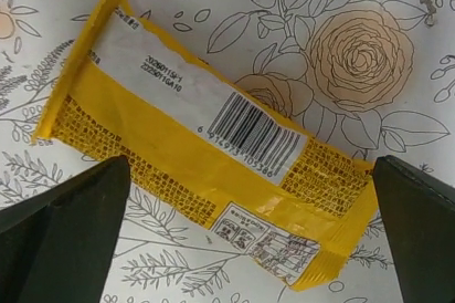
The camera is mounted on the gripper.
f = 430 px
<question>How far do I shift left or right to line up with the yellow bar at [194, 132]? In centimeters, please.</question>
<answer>1.9 cm to the left</answer>
